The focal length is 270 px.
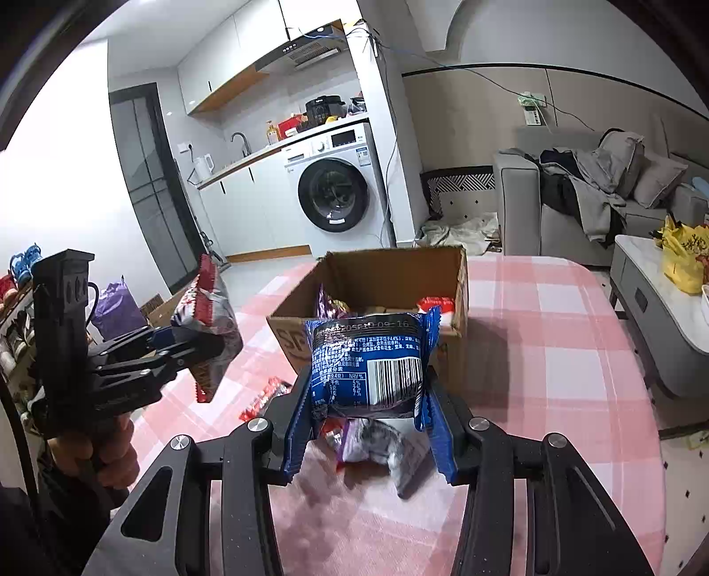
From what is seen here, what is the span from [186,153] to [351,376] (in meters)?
3.543

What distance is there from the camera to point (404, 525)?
0.205 meters

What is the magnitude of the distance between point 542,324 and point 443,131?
8.020ft

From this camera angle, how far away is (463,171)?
227.3 cm

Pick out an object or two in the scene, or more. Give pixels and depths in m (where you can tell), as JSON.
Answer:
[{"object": "blue snack packet", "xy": [370, 359], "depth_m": 0.104}, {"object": "coffee table", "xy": [642, 283]}]

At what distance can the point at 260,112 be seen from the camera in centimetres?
241.7

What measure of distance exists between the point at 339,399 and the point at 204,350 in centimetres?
21.0

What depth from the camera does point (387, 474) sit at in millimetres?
262

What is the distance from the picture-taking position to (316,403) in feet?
0.321

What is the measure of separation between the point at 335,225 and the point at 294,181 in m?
0.556

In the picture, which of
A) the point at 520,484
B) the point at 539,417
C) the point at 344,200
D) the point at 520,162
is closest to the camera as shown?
the point at 520,484

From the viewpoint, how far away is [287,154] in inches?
80.82

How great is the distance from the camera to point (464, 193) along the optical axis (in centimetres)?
239.1

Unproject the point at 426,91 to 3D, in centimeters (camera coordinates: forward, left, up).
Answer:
(191.4, -55.3, 200.7)

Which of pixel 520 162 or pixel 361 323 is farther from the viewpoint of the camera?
pixel 520 162

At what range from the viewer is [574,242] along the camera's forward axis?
134.1cm

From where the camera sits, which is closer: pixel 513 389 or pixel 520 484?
pixel 520 484

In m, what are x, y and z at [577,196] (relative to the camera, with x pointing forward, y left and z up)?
(1.176, -1.260, 0.654)
